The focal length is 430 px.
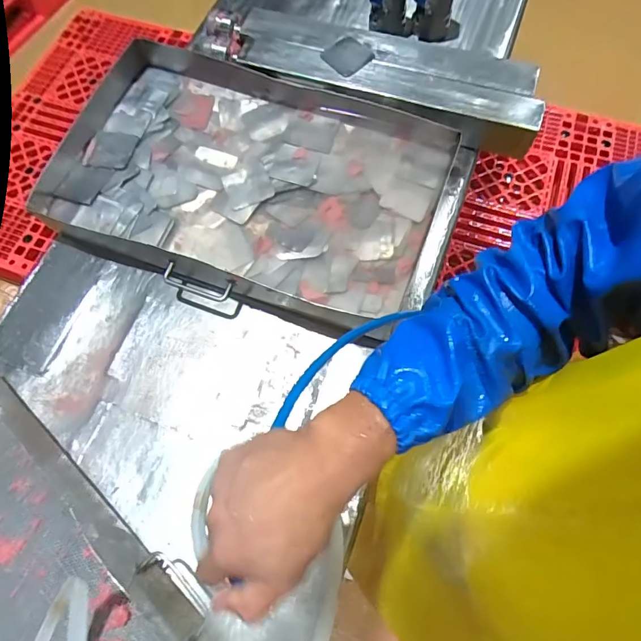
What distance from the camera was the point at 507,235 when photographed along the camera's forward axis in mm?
1470

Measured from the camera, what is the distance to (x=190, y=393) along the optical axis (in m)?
0.71

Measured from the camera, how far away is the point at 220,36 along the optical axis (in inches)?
35.17

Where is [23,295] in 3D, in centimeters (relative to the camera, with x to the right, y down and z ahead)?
(-52.5, -4.5, 76.2)

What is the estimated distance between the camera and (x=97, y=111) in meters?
0.83

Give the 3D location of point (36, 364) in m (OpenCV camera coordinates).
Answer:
(-0.483, 0.076, 0.733)

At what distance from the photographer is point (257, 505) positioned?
294 millimetres

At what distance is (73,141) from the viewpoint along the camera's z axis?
31.96 inches

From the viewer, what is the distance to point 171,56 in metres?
0.85

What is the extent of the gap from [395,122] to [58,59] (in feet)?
5.44

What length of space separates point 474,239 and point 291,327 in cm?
92.5

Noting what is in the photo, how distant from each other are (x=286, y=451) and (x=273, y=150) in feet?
2.16

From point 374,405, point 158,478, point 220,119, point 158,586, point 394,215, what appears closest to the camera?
point 374,405

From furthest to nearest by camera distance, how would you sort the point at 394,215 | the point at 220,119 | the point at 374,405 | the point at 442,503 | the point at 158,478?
the point at 220,119
the point at 394,215
the point at 158,478
the point at 442,503
the point at 374,405

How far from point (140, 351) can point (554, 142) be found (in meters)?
1.59

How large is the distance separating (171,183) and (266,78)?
0.910ft

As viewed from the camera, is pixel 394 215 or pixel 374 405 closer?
pixel 374 405

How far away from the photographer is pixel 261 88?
0.84 metres

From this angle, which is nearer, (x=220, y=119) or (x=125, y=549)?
(x=125, y=549)

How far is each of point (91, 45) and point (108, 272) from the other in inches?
57.33

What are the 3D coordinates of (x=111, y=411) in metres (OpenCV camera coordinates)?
(-0.340, 0.148, 0.701)

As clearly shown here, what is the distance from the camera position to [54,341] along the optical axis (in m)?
0.75

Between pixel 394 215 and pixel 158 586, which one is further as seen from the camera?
pixel 394 215
